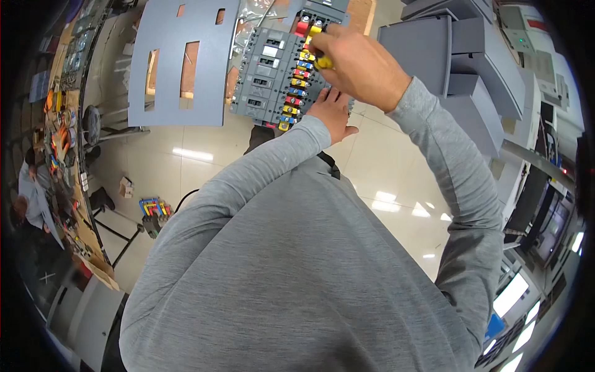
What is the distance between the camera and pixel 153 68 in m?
0.41

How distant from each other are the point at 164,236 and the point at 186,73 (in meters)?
0.50

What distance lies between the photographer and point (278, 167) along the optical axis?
32.5 cm

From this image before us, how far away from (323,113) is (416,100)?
0.22 metres

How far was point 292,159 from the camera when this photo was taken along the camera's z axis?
337 mm

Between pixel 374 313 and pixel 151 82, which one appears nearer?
pixel 374 313

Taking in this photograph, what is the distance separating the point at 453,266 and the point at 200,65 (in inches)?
27.56

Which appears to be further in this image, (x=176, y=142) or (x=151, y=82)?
(x=176, y=142)

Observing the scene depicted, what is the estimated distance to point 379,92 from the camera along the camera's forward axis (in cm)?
17.4

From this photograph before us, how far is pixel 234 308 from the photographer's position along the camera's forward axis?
12.5 cm

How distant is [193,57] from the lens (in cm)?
42.2

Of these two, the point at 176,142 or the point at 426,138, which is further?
the point at 176,142

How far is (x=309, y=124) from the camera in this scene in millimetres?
354

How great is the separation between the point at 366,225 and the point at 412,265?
0.278ft

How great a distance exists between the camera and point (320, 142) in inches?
14.06

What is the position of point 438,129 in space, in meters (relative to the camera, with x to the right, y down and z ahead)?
(0.146, -0.053, 0.156)

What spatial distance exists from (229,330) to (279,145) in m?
0.29

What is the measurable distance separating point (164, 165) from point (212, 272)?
1.43 m

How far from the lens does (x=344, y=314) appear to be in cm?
13.8

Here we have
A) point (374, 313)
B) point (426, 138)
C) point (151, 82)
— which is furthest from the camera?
point (151, 82)

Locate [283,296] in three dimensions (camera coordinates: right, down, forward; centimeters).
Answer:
(-1.3, 9.8, 14.0)

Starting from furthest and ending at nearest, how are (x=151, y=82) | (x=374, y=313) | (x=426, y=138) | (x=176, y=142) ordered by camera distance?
(x=176, y=142) → (x=151, y=82) → (x=426, y=138) → (x=374, y=313)

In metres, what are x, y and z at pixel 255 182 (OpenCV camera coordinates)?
(-0.071, 0.004, 0.301)
